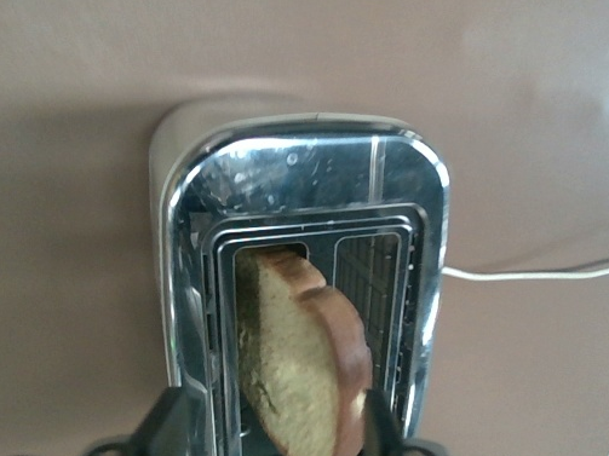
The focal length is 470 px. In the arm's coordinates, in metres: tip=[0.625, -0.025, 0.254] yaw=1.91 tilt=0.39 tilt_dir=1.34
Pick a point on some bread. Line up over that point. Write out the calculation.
Bread: pixel (303, 353)
Where the gripper would land: (234, 313)
Offset right in the picture: about 0.023 m
Offset up in the picture: about -0.007 m
Picture right, in the arm's axes = (cos(yaw), sin(yaw)) = (cos(1.91), sin(1.91)) = (-0.333, 0.943)
Picture up, in the arm's axes = (-sin(yaw), cos(yaw)) = (-0.943, -0.333)
Move = offset right * picture right + offset up * picture up = 0.023 * (-0.333, 0.943) + (-0.007) * (-0.943, -0.333) = (-0.001, 0.024) m
Goal = tip + move = (0.625, -0.025) + (-0.001, 0.024) = (0.624, -0.001) m
Distance to move = sqrt((-0.001)^2 + 0.024^2) = 0.024 m
Lined up before the move (within 0.02 m)? 0.024 >= 0.02, so no
